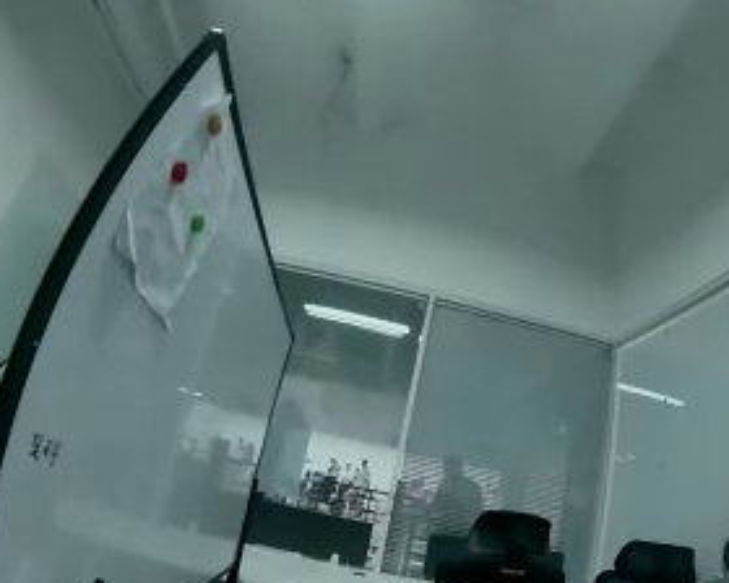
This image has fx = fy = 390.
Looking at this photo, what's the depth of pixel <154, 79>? Depth: 8.7 ft.
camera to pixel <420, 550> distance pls The camera is 5.8 ft from pixel <420, 550>.
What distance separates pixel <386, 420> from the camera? Around 6.8 ft.
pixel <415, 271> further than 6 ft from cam yes
